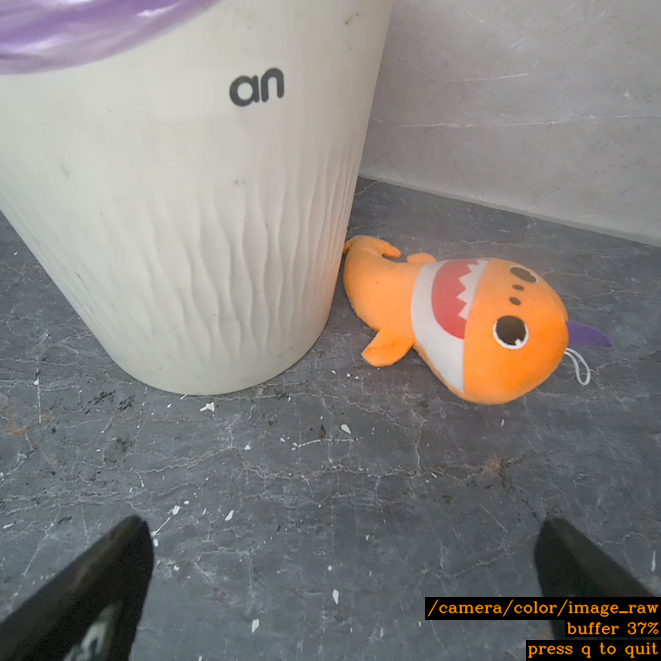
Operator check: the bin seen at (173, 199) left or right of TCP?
Left.
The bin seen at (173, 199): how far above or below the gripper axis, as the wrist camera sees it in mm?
Up 49 millimeters.
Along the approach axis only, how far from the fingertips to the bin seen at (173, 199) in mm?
115 millimeters.
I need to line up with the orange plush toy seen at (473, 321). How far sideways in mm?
Right 95 millimeters.
